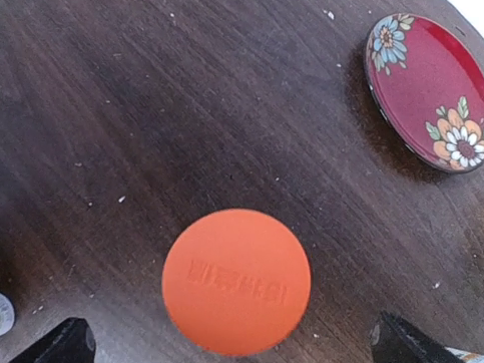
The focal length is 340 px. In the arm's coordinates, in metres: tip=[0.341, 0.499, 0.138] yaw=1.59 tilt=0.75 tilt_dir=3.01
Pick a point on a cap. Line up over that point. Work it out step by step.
Cap: at (236, 277)
Spot straight below the gripper: (227, 333)
Offset right in the picture ~ 0.003 m
Offset up in the picture ~ 0.020 m
Picture right, in the arm's axes = (cos(yaw), sin(yaw)) = (cos(1.59), sin(1.59)) = (-0.019, 1.000)
Picture up, in the arm's axes = (-sin(yaw), cos(yaw)) = (-1.000, -0.019)
Move = offset right * picture right + offset up * picture up = 0.003 * (-0.019, 1.000) + 0.020 * (-1.000, -0.019) = (-0.020, 0.003) m
Goal = tip + move = (0.341, 0.499) + (-0.020, 0.003) = (0.321, 0.502) m
Length of the move = sqrt((-0.020)**2 + 0.003**2) = 0.02022 m
Already lined up (within 0.02 m)? 0.02022 >= 0.02, so no
